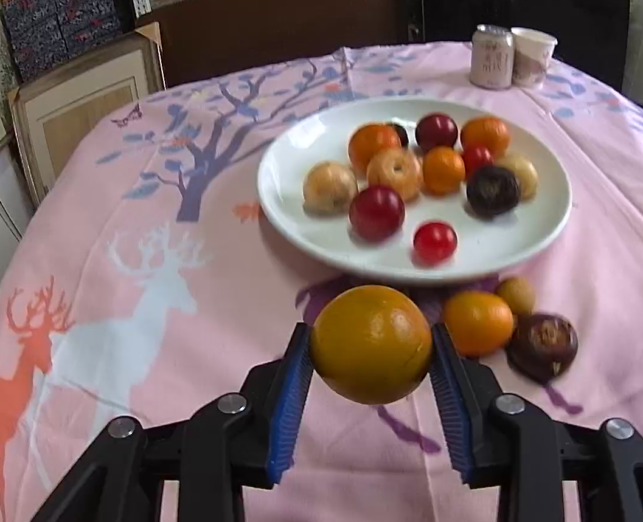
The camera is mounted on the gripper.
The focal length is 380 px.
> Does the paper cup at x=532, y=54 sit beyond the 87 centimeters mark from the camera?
No.
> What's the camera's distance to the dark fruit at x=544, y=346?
17.4 centimeters or so.
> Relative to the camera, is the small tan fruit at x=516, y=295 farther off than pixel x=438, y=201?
No.
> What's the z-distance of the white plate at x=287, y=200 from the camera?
It's 29.1 centimeters away.
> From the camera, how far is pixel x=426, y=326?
About 10.7 centimeters.
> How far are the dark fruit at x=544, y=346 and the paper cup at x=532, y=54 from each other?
Somewhere around 46.0 centimeters.
